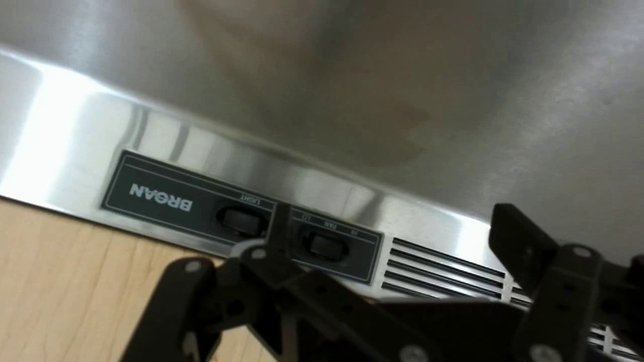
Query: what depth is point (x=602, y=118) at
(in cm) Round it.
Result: 14 cm
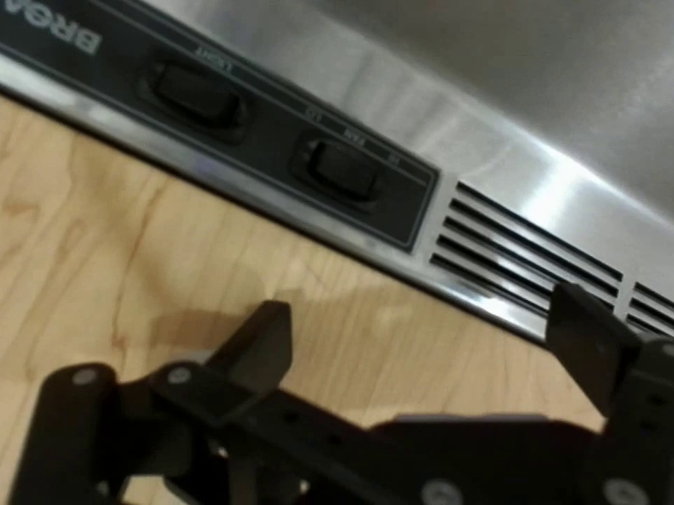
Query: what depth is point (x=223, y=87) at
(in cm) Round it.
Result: 14 cm
